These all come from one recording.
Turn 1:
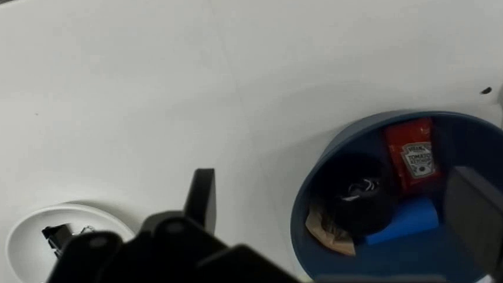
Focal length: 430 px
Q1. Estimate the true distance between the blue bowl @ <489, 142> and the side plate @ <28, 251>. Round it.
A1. 16 inches.

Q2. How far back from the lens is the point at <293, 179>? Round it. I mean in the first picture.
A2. 15 inches.

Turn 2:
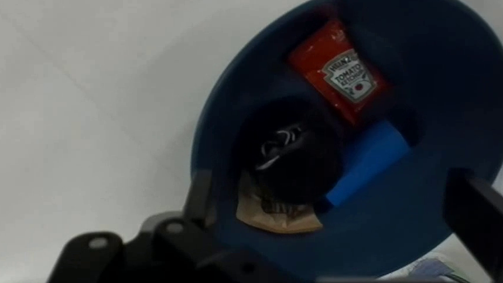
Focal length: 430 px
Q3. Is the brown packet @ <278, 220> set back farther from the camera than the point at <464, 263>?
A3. No.

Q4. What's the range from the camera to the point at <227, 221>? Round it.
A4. 10 inches.

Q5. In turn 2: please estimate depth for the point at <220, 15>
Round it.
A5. 9 inches.

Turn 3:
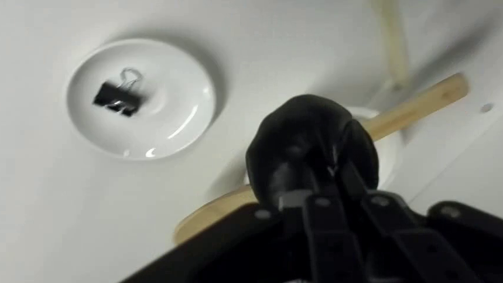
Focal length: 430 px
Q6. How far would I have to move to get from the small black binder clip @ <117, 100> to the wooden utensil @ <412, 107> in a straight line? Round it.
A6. 10 inches.

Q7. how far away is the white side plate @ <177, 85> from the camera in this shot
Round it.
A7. 15 inches.

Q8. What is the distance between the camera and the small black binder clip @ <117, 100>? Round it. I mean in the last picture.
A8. 14 inches.

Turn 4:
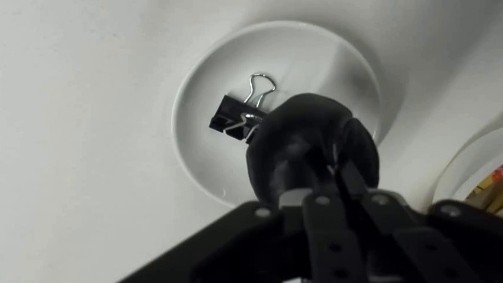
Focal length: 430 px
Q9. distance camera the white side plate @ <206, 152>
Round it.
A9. 10 inches.

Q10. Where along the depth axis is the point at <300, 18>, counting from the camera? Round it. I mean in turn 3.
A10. 14 inches.

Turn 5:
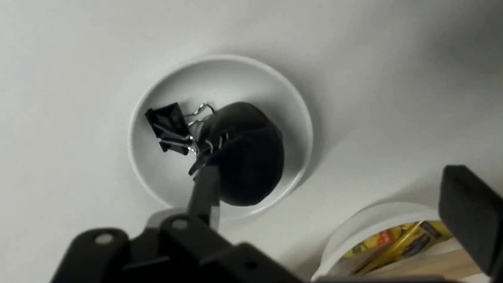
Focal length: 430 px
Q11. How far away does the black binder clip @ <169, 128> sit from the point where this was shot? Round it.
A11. 11 inches.

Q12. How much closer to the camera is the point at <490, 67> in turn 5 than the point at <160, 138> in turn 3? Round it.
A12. 4 inches.

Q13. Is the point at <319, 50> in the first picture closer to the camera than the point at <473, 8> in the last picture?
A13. No.

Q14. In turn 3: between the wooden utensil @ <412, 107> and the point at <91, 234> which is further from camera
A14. The point at <91, 234>.

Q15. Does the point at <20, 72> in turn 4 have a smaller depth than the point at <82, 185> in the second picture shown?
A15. Yes.

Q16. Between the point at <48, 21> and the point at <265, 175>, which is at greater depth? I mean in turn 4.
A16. The point at <48, 21>.

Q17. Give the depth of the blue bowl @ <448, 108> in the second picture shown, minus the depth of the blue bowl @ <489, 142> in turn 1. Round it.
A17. -2 inches.

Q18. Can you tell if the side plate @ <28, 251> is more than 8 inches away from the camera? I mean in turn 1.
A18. Yes.

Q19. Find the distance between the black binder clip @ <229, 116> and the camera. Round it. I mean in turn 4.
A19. 10 inches.

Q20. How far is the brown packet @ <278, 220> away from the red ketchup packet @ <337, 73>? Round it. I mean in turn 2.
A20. 4 inches.

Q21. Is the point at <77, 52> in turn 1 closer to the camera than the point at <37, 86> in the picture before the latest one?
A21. No.

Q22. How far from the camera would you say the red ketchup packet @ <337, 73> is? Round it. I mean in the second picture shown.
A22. 10 inches.

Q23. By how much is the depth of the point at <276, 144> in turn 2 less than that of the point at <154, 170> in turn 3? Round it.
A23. 9 inches.

